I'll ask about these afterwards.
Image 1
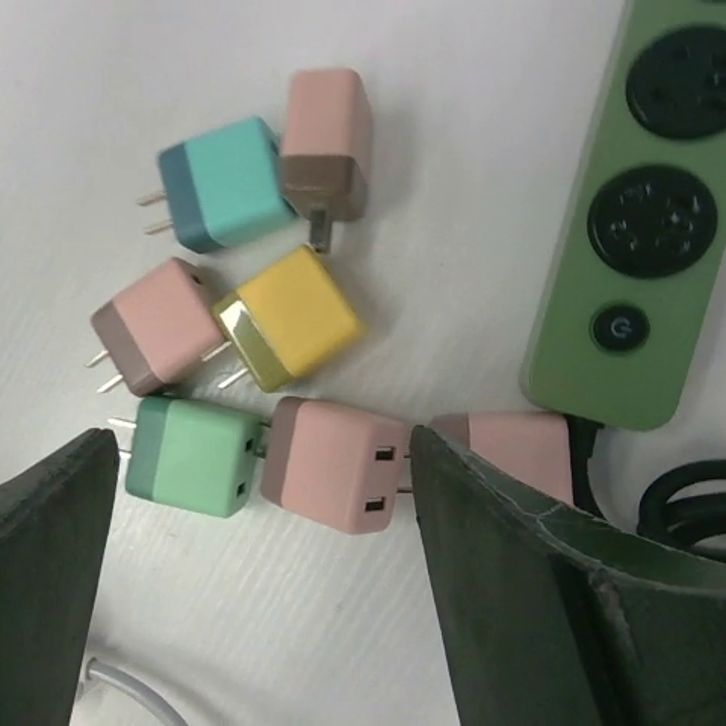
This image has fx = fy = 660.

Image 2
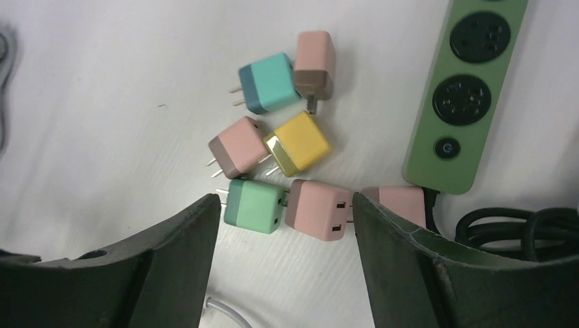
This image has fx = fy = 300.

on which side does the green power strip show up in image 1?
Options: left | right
right
